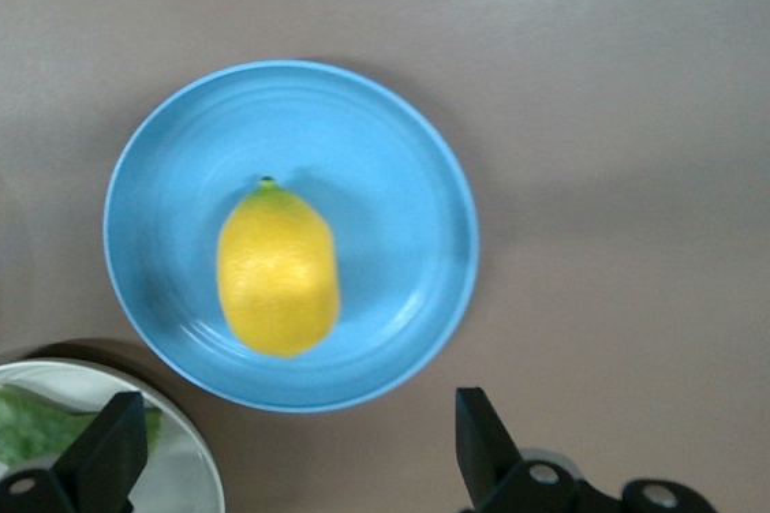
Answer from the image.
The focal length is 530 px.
tool-frame move to the wrinkled green lettuce leaf at x=30, y=427 (m; count right and up and forward as positive) ... [-0.18, -0.10, +0.15]
fingers to the lemon at x=276, y=255 forward along the gripper's pointing direction (m) ... 0.08
gripper advance to level with the blue plate at x=320, y=127 (m) ... 0.13
wrist-cam TCP alignment to the blue plate at x=320, y=127 (m; use signs: + is right and up) ... [+0.00, +0.09]
end effector aim correction toward the lemon at x=276, y=255 (m; count right and up as positive) ... [-0.02, +0.03]
